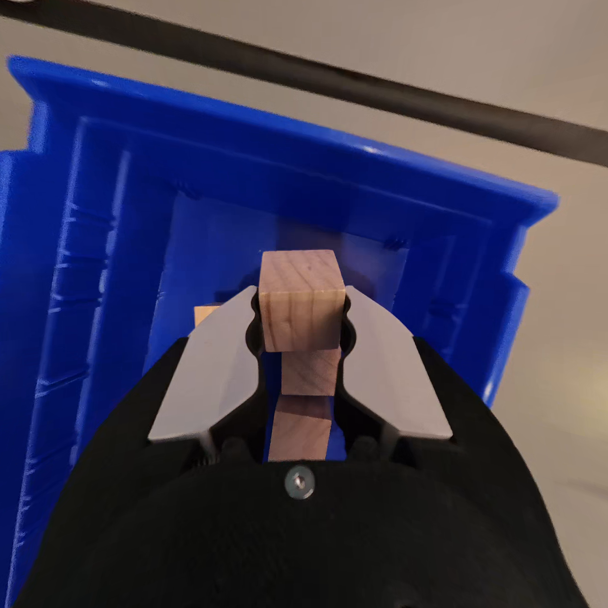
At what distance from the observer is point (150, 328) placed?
0.676 ft

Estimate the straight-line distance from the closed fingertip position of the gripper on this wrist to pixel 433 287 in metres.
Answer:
0.079

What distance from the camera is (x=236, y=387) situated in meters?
0.074

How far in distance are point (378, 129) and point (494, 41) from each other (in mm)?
100

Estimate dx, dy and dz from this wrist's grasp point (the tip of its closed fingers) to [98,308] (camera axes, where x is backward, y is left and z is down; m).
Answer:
(-0.011, 0.124, 0.009)

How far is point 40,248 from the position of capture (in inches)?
4.66

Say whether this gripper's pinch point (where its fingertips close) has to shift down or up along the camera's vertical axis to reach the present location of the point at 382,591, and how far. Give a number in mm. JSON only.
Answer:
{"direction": "down", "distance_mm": 49}

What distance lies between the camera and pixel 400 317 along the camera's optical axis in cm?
18.4

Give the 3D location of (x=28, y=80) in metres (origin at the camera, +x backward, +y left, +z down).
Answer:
(-0.098, 0.106, -0.086)

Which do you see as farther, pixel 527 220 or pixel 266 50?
pixel 266 50

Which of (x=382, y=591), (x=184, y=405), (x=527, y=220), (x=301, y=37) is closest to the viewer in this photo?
(x=382, y=591)

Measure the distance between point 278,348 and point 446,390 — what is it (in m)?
0.076

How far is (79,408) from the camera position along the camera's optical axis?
16.2 centimetres

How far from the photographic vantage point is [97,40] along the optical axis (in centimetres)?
18.9

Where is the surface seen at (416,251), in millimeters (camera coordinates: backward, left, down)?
(-182, -80, -37)

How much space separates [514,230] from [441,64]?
163 mm

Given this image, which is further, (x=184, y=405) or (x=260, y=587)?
(x=184, y=405)

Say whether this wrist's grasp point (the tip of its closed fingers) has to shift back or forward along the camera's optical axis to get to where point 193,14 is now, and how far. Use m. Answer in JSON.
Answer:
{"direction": "forward", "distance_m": 0.041}

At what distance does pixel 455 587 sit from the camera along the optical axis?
0.125 ft

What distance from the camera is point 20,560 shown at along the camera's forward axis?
0.490 feet

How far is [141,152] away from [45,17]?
0.169 metres

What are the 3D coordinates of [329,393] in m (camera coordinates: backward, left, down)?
(-0.166, -0.017, 0.058)

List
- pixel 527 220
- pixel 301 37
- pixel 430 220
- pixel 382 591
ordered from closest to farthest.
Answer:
pixel 382 591
pixel 527 220
pixel 430 220
pixel 301 37

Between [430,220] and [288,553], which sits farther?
[430,220]

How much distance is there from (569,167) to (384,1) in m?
0.180

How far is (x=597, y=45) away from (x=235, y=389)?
32.6 cm

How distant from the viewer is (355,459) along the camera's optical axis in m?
0.057
